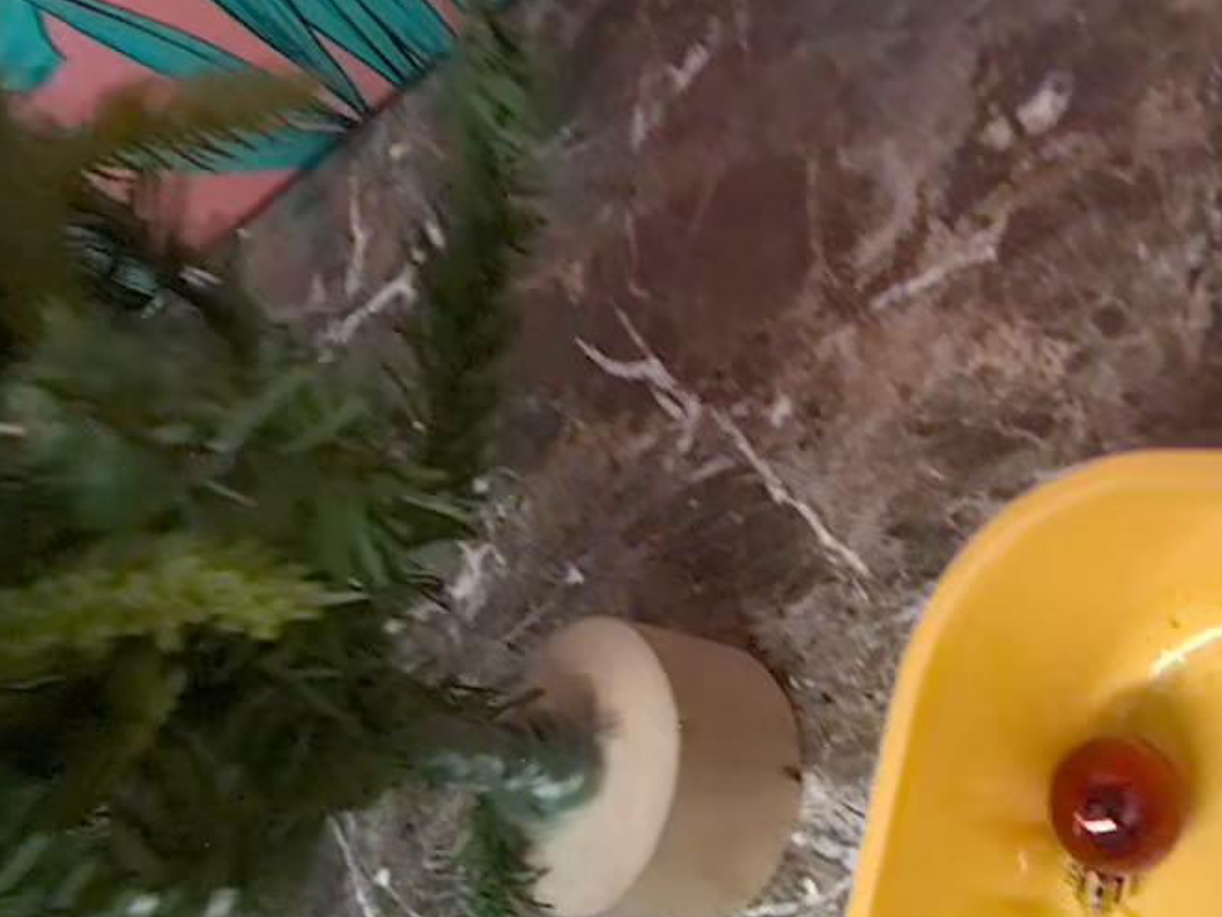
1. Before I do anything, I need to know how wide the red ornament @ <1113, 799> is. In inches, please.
1.1
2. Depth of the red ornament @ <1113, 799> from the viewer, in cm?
25.6
